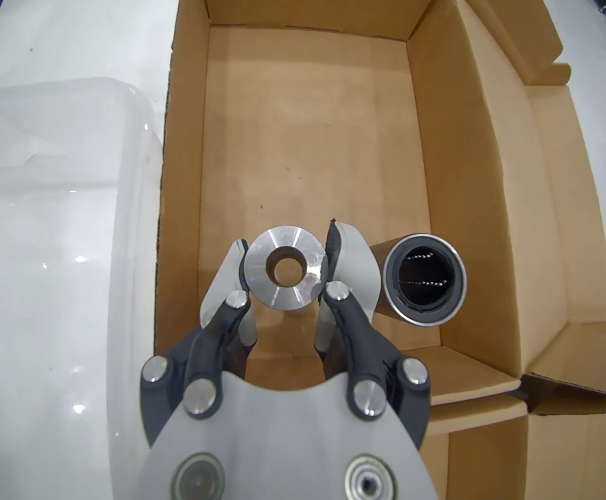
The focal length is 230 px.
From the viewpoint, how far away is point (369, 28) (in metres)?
0.21

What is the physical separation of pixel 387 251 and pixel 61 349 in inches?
9.84

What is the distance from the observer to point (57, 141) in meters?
0.12

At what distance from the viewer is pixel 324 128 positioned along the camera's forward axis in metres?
0.20

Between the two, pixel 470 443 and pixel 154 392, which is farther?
pixel 470 443

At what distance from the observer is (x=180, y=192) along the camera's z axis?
144 millimetres

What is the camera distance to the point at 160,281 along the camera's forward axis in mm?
117

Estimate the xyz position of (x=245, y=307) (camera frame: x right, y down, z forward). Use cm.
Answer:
(-1.9, 2.5, 8.8)

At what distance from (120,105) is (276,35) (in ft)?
0.63

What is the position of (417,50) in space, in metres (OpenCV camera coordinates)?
(0.123, -0.189, 0.209)

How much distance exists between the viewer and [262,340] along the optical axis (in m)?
0.18

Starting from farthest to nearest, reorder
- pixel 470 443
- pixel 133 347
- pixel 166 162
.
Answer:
pixel 470 443 > pixel 166 162 > pixel 133 347

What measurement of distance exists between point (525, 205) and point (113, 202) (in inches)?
12.63

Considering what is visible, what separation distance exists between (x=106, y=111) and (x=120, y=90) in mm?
18

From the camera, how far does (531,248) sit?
0.15m

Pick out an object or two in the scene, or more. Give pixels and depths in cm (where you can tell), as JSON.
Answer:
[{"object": "silver metal ring", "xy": [309, 286]}, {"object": "steel cylinder sleeve", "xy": [424, 278], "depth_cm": 14.1}]

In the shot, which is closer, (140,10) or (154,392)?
(154,392)

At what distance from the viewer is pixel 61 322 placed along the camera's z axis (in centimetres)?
16.7
